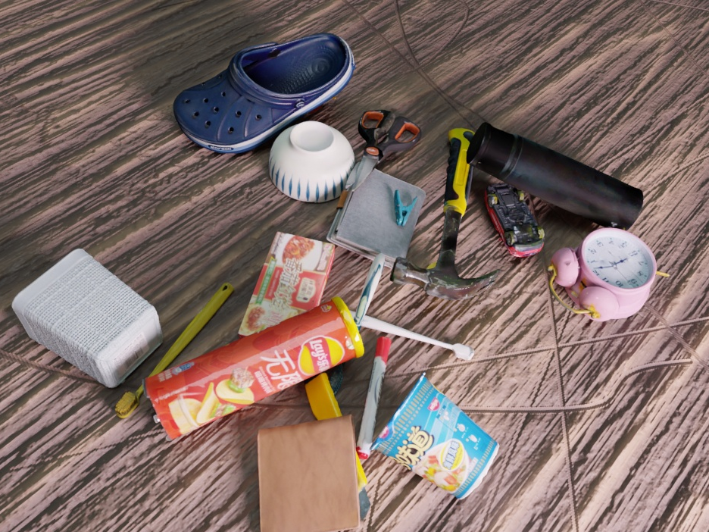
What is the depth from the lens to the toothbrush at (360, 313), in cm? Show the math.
Edge pixels: (380, 254), (331, 388)
True size parallel to the image plane ≈ 16.8 cm
Apparent size = √((380 - 331)² + (388 - 254)²) = 143 px
Focal length ≈ 700 px
Depth = focal length × true size / apparent size = 700 × 16.8 / 143 = 82.2 cm
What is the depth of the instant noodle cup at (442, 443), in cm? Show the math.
Edge pixels: (396, 410), (486, 474)
True size parallel to the image plane ≈ 11.6 cm
Apparent size = √((486 - 396)² + (474 - 410)²) = 110 px
Depth = focal length × true size / apparent size = 700 × 11.6 / 110 = 73.8 cm
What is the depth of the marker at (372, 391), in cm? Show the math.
Edge pixels: (385, 336), (361, 459)
True size parallel to the image plane ≈ 14.1 cm
Apparent size = √((385 - 361)² + (459 - 336)²) = 125 px
Depth = focal length × true size / apparent size = 700 × 14.1 / 125 = 79.0 cm
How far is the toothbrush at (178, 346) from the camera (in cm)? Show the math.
Edge pixels: (228, 283), (117, 416)
True size parallel to the image plane ≈ 19.2 cm
Apparent size = √((228 - 117)² + (416 - 283)²) = 173 px
Depth = focal length × true size / apparent size = 700 × 19.2 / 173 = 77.7 cm
